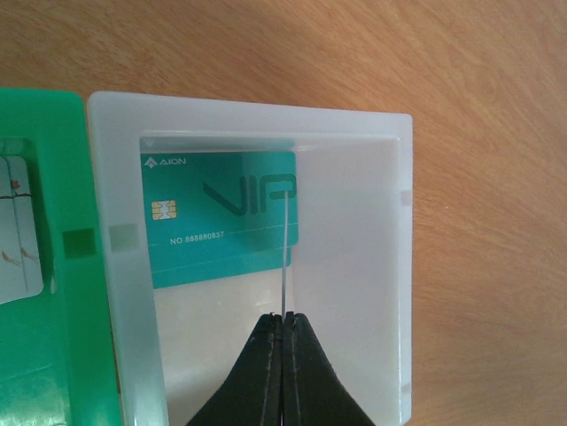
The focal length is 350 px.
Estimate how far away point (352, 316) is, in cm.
17.5
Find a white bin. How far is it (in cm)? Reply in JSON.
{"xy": [390, 266], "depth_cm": 15.2}
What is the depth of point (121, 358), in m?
0.09
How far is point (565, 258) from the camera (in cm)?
47.5
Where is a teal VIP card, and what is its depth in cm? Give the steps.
Position in the image: (221, 217)
Edges: (218, 153), (222, 277)
Size in the image = sqrt((222 - 218)^2 + (277 - 153)^2) = 124 px
Real size ≈ 6.4 cm
Distance = focal length * real size / size in the image = 350 * 6.4 / 124 = 18.1 cm
